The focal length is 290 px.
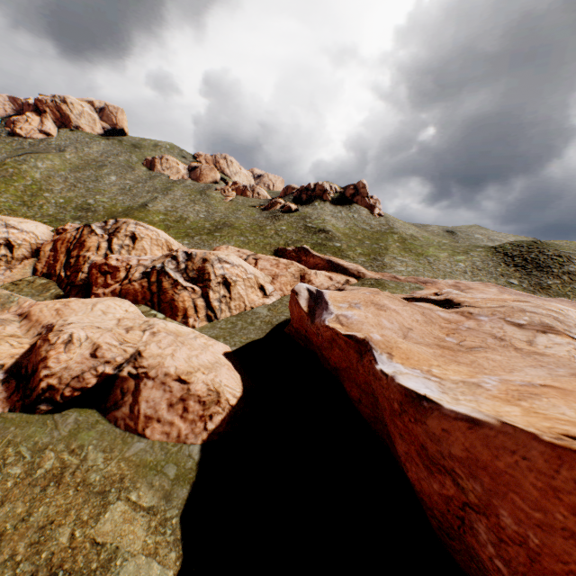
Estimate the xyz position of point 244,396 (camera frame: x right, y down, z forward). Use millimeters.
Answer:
(-2712, 6737, 17891)

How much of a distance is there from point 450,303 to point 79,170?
94.5 metres

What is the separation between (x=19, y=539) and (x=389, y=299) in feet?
72.7

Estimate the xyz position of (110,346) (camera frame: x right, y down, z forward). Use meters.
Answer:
(-11.54, 3.83, 18.70)

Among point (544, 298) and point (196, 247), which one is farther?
point (196, 247)

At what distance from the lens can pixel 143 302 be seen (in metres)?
28.2

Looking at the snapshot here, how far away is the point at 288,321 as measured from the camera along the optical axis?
95.6ft

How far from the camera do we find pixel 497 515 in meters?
7.71

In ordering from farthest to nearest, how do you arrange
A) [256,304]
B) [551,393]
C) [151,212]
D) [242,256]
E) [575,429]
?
1. [151,212]
2. [242,256]
3. [256,304]
4. [551,393]
5. [575,429]

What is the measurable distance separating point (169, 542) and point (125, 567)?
62.7 inches

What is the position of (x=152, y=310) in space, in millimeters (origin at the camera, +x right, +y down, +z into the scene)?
(-13051, 2211, 27750)

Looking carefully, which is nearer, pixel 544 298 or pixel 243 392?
pixel 243 392

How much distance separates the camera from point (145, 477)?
14.2 metres

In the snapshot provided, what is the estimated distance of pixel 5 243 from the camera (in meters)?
37.4

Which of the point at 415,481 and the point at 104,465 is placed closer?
the point at 415,481

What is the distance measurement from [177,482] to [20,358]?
14011mm

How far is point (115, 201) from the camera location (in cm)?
6781

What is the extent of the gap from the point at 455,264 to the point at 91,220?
6792 centimetres

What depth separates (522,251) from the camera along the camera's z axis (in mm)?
47625

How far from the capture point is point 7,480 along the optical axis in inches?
541

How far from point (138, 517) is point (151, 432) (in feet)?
14.6

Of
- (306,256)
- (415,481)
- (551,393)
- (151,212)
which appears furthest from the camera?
(151,212)

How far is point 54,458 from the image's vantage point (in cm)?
1486
